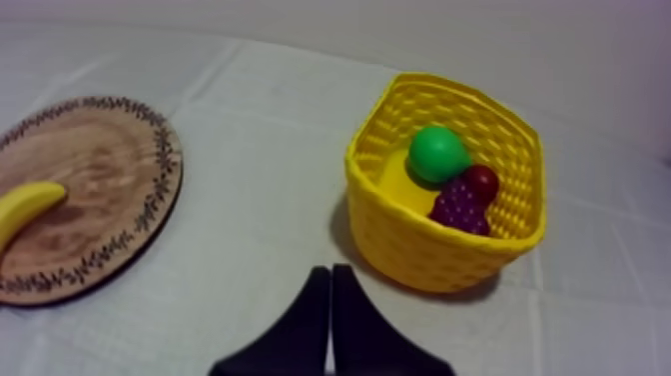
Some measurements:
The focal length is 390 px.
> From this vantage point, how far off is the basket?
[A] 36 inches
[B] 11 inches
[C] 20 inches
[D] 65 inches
[B] 11 inches
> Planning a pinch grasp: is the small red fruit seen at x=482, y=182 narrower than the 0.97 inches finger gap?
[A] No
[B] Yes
[A] No
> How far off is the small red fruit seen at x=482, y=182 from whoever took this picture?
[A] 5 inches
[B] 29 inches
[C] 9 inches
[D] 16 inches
[D] 16 inches
